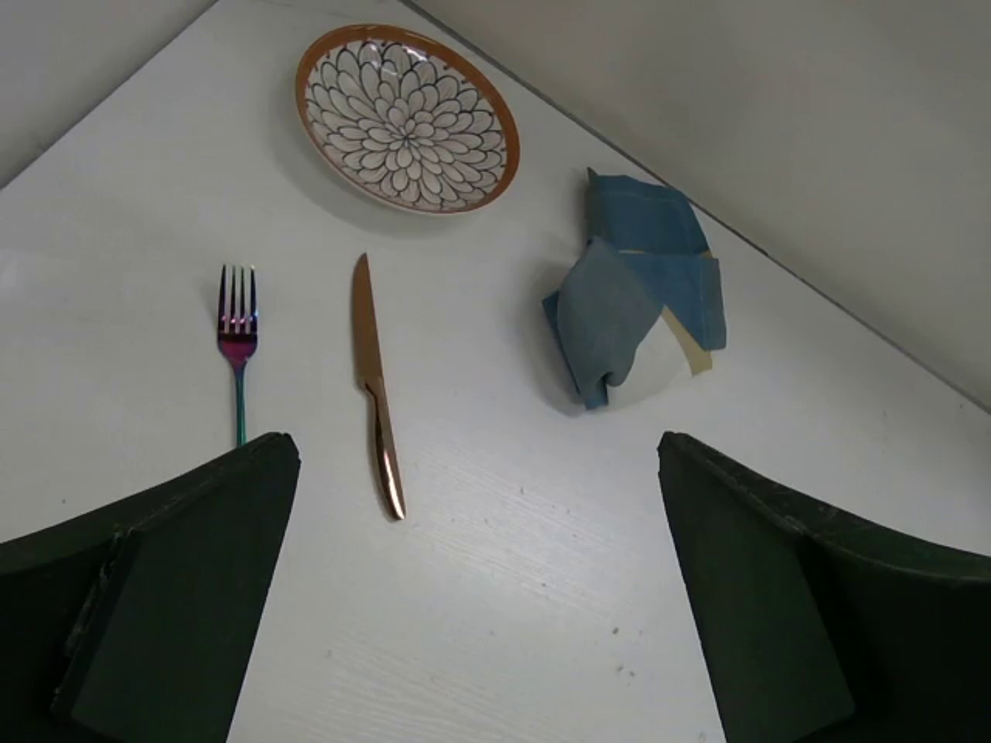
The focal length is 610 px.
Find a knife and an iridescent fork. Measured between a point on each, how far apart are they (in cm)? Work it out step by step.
Knife: at (363, 305), depth ≈ 47.8 cm
Iridescent fork: at (239, 297), depth ≈ 43.4 cm
Offset in the image plane ≈ 8.0 cm
Depth offset = 47.8 - 43.4 = 4.4 cm
Total distance = sqrt(offset in the image plane^2 + depth offset^2) = sqrt(8.0^2 + 4.4^2) = 9.1 cm
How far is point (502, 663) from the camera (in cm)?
42.6
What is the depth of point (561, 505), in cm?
48.9
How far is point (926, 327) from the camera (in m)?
0.779
